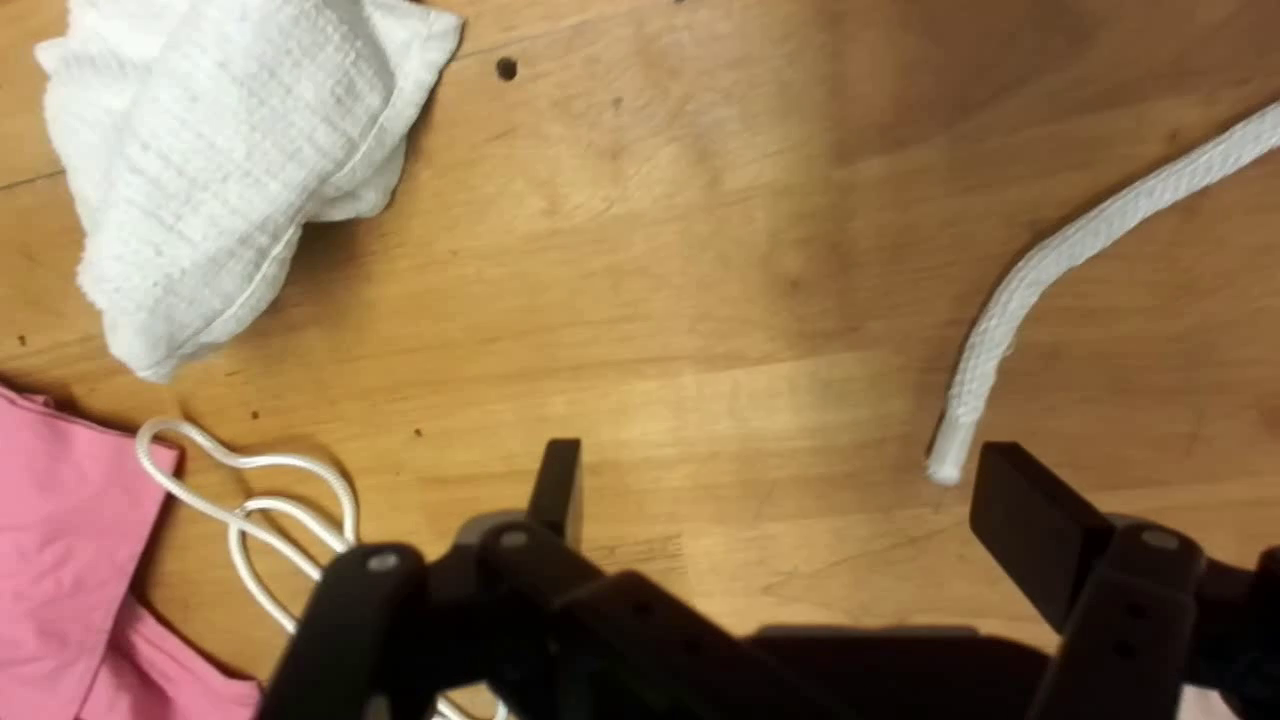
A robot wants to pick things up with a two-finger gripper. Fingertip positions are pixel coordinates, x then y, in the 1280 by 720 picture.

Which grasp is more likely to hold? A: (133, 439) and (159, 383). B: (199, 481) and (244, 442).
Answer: B

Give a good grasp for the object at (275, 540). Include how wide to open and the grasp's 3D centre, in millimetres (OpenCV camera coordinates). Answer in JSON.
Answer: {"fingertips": [[213, 489], [352, 479]], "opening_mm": 86, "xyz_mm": [-190, 62, 383]}

